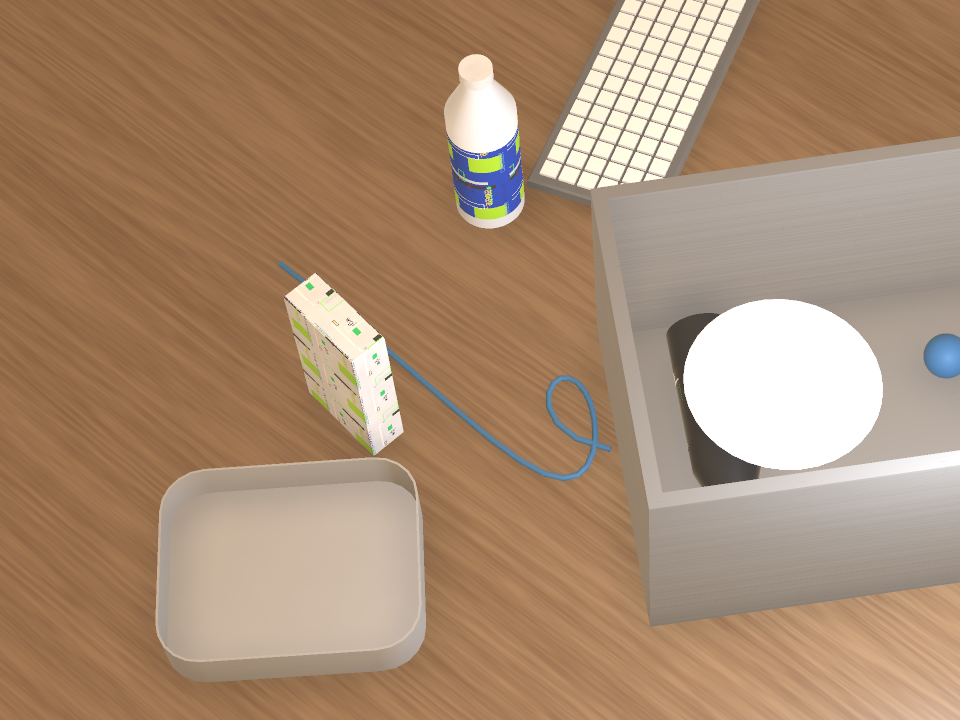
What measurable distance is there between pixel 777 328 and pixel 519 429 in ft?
0.80

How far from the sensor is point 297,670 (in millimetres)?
1880

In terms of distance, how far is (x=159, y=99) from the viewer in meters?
2.21

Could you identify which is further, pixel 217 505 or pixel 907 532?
pixel 217 505

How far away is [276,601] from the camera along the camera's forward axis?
6.315ft

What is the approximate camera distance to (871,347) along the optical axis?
6.600 ft

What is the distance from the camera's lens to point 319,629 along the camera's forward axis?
75.15 inches

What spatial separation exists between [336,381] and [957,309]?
566 millimetres

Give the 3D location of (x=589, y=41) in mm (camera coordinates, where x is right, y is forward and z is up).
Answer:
(108, 2214, 314)

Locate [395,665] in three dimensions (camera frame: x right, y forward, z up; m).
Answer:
(-0.071, 1.885, -0.257)

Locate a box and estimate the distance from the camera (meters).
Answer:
(344, 363), 1.872 meters

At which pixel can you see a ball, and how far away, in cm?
[943,355], 196.1 cm

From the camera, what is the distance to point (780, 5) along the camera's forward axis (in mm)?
2220

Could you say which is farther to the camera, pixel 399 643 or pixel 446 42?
pixel 446 42

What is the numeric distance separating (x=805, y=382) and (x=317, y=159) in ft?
1.77

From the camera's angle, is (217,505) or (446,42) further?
(446,42)

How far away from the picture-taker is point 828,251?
6.437 ft

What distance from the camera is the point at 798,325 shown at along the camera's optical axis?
195.3 centimetres

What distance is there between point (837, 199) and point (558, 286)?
0.30 meters
